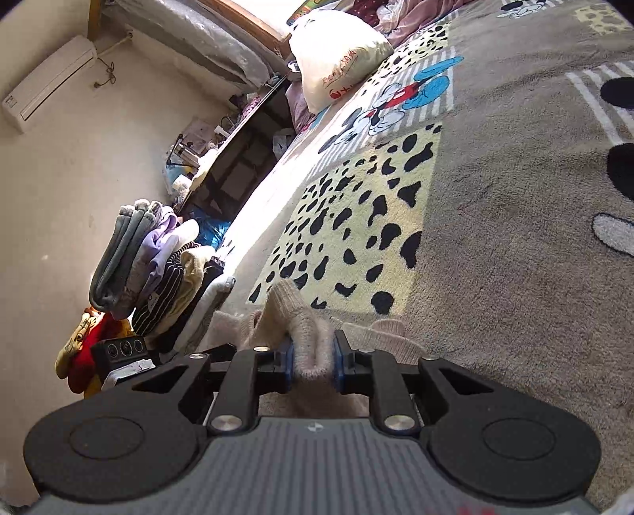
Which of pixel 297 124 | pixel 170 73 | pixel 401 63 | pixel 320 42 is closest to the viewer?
pixel 401 63

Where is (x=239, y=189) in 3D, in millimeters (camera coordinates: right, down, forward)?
(-516, -549, 1977)

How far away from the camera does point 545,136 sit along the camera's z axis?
0.563ft

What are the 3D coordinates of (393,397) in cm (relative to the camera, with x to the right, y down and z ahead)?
(1.9, 3.1, 6.4)

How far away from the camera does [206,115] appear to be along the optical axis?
1.911m

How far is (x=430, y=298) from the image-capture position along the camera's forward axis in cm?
19.8

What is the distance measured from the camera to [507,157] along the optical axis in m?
0.199

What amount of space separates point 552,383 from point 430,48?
70.1cm

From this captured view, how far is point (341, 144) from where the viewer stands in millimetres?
543

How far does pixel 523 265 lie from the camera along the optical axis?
0.494 feet

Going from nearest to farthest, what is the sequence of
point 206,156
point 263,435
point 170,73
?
point 263,435 → point 206,156 → point 170,73

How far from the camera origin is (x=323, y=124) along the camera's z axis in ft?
2.581

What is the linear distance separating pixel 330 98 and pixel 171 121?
4.895 ft

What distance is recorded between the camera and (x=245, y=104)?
70.69 inches

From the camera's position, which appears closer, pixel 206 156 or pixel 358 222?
pixel 358 222

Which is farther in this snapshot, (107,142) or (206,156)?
(107,142)

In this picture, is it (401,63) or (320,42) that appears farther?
(320,42)

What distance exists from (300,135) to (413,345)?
941 mm

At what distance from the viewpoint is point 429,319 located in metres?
0.189

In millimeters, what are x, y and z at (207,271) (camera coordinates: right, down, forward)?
(-213, 8, 566)

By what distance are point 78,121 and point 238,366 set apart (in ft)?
7.538

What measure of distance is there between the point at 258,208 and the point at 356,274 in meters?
0.572

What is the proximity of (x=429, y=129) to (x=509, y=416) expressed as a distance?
0.354 m
